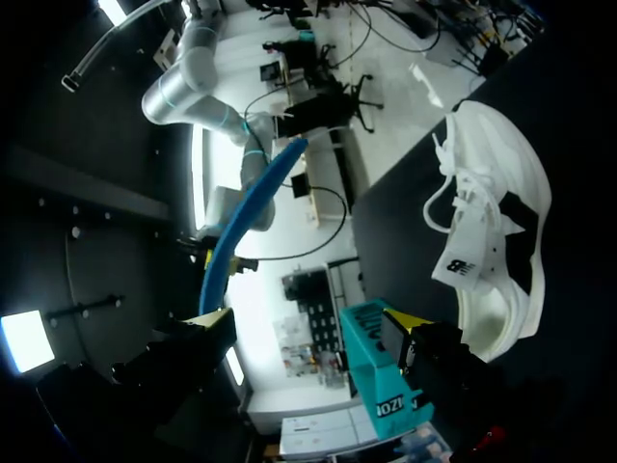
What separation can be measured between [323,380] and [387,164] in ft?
11.404

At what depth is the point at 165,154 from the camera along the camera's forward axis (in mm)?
2832

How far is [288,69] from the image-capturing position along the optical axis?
2.864m

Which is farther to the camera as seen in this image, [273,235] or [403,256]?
[273,235]

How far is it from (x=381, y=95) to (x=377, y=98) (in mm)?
88

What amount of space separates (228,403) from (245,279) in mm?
2476

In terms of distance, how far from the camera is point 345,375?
2.847 m

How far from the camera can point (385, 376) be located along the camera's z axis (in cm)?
30.0

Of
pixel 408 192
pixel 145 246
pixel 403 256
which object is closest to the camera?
pixel 408 192

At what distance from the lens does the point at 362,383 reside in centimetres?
57.3

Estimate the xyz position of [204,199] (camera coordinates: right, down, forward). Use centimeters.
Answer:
(-181.7, -65.3, 319.0)

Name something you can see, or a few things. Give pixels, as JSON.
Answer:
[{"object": "shoe", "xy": [494, 241]}]

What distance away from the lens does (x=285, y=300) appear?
3.103 metres

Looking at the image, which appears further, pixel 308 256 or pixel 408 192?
pixel 308 256

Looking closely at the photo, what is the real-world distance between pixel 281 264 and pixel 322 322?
108.4cm

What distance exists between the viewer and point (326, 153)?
126.51 inches

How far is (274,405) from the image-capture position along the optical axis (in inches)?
103.67

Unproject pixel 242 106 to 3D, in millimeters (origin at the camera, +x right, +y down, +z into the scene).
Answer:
(-1307, -2555, 3263)
